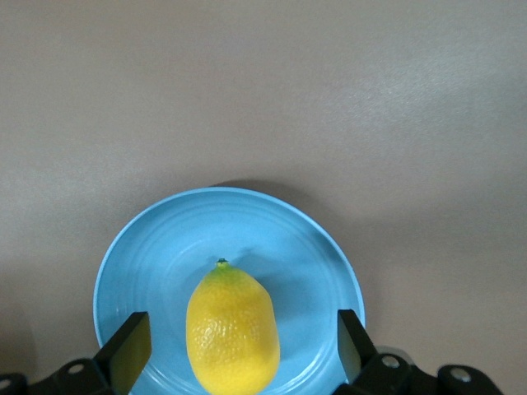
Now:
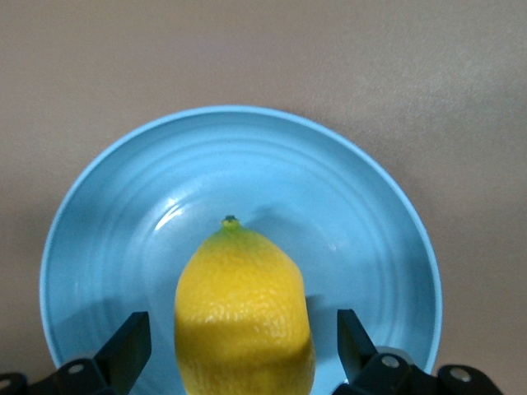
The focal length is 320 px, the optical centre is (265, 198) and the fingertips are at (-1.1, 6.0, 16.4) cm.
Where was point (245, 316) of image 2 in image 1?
[230, 328]
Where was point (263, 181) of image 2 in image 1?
[246, 230]
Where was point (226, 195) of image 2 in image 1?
[221, 239]
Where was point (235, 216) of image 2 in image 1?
[225, 258]
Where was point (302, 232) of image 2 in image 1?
[273, 263]
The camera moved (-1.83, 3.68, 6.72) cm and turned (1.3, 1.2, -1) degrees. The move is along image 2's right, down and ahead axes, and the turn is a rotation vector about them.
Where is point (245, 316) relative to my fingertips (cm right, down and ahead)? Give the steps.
In image 1: (230, 328)
Lens distortion: small
With the camera's turn undone = (230, 328) rotated by (-1.3, -1.2, 1) degrees = (220, 336)
Disparity in x = 220 − 245 = -25 px
Pixels from centre = 220 − 265 = -45 px
Depth = (focal length × move right − pixels from centre × move ahead) / disparity = (320 × (-1.83) − (-45) × 6.72) / (-25) = (-585.6 − (-302.4)) / (-25) = -283.2 / (-25) = 11.3 cm
Right of the camera = (x − centre x) × depth / focal length = (245 − 265) × 11.3 / 320 = -0.7 cm
Down from the camera = (y − centre y) × depth / focal length = (316 − 198) × 11.3 / 320 = 4.2 cm
Offset = (right, down, depth) − fingertips = (-0.7, 4.2, 11.3) − (-1.1, 6.0, 16.4) = (0.4, -1.8, -5.1) cm
Would closing now pinch that exact spot? no
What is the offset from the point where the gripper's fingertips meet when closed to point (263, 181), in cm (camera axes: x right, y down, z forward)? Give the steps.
In image 1: (246, 230)
Lens distortion: small
With the camera's turn undone = (246, 230) rotated by (-1.3, -1.2, 1) degrees = (239, 237)
Disparity in y = 237 − 181 = 56 px
Pixels from centre = 237 − 198 = 39 px
Depth = (focal length × move down − pixels from centre × move ahead) / disparity = (320 × 3.68 − 39 × 6.72) / 56 = (1177.6 − 262.08) / 56 = 915.52 / 56 = 16.3 cm
Right of the camera = (x − centre x) × depth / focal length = (263 − 265) × 16.3 / 320 = -0.1 cm
Down from the camera = (y − centre y) × depth / focal length = (181 − 198) × 16.3 / 320 = -0.9 cm
Offset = (right, down, depth) − fingertips = (-0.1, -0.9, 16.3) − (-1.1, 6.0, 16.4) = (1.0, -6.9, -0.1) cm
Would closing now pinch that exact spot? no
